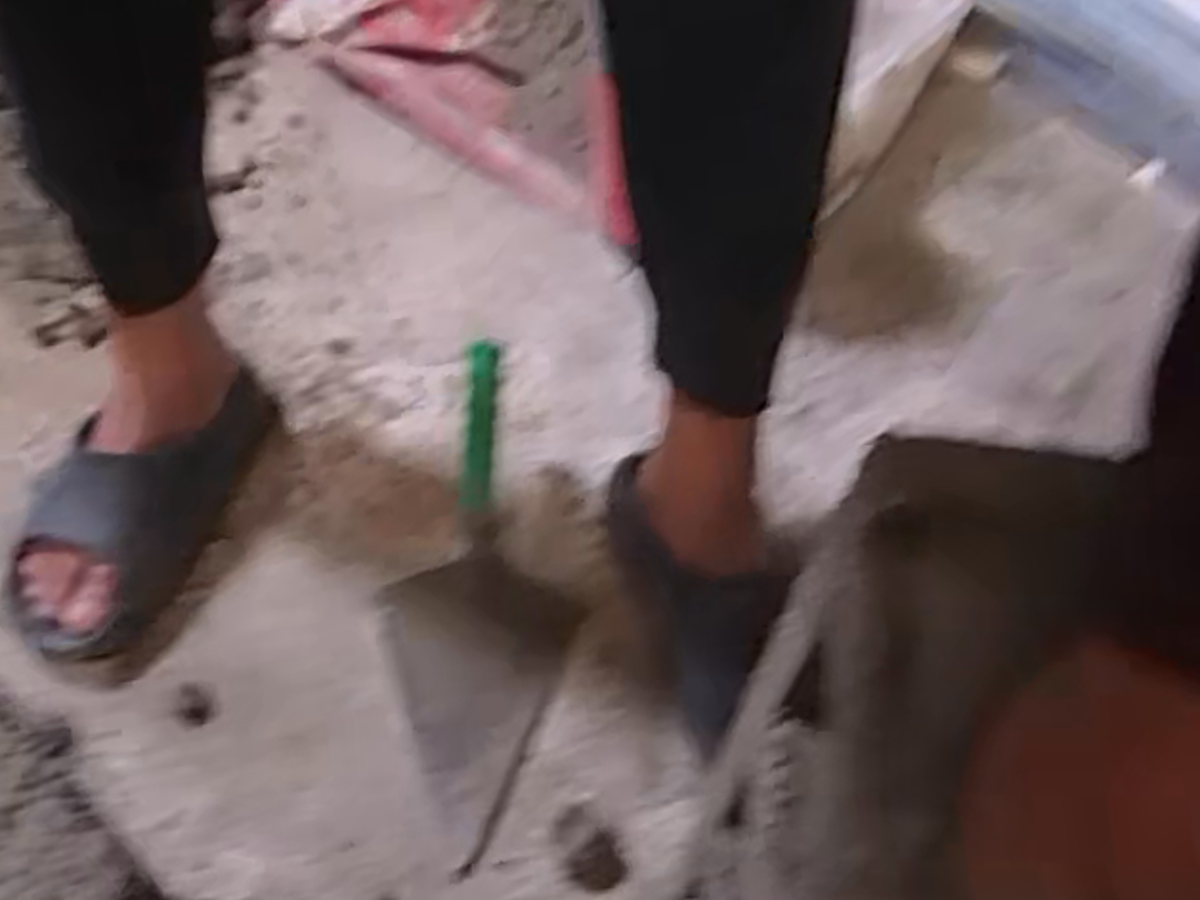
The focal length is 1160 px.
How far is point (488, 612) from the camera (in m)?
0.739
